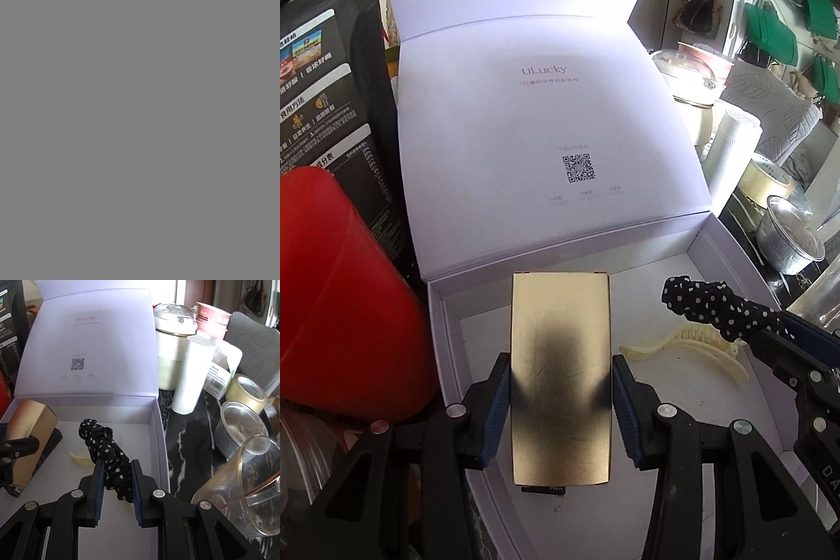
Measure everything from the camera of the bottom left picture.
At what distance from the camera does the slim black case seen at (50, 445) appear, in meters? roughly 0.187 m
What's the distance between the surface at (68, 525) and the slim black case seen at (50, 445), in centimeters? roughly 16.9 cm
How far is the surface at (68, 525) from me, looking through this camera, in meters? roughly 0.048 m
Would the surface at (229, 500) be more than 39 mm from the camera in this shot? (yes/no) yes
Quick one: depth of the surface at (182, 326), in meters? roughly 0.201 m
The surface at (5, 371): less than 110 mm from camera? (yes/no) no
